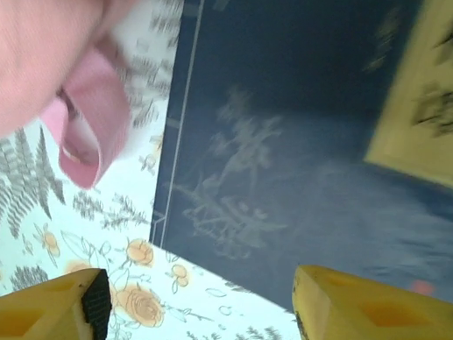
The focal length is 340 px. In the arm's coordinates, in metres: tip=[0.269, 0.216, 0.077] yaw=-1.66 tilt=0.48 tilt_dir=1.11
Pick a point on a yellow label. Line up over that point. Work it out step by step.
Yellow label: pixel (424, 134)
Going straight down, the gripper lands at: (261, 199)
Error right in the picture ~ 0.055 m
Error up in the picture ~ 0.033 m
Picture right, in the arm's axes = (cos(yaw), sin(yaw)) = (cos(-1.66), sin(-1.66)) = (-0.089, -0.996)
Picture up, in the arm's axes = (-sin(yaw), cos(yaw)) = (0.996, -0.089)
Move = error right * picture right + error up * picture up = 0.055 * (-0.089, -0.996) + 0.033 * (0.996, -0.089) = (0.028, -0.058) m
New position = tip + move = (0.269, 0.216) + (0.028, -0.058) = (0.297, 0.158) m
Distance to move = sqrt(0.028**2 + (-0.058)**2) = 0.064 m
Lined up already (within 0.02 m)? 0.064 >= 0.02, so no
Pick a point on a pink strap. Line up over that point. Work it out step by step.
Pink strap: pixel (95, 91)
Going straight down, the gripper lands at: (261, 199)
Error right in the picture ~ -0.079 m
Error up in the picture ~ 0.044 m
Picture right, in the arm's axes = (cos(yaw), sin(yaw)) = (cos(-1.66), sin(-1.66)) = (-0.089, -0.996)
Picture up, in the arm's axes = (-sin(yaw), cos(yaw)) = (0.996, -0.089)
Move = error right * picture right + error up * picture up = -0.079 * (-0.089, -0.996) + 0.044 * (0.996, -0.089) = (0.051, 0.075) m
New position = tip + move = (0.269, 0.216) + (0.051, 0.075) = (0.320, 0.291) m
Distance to move = sqrt(0.051**2 + 0.075**2) = 0.091 m
Lined up already (within 0.02 m)? 0.091 >= 0.02, so no
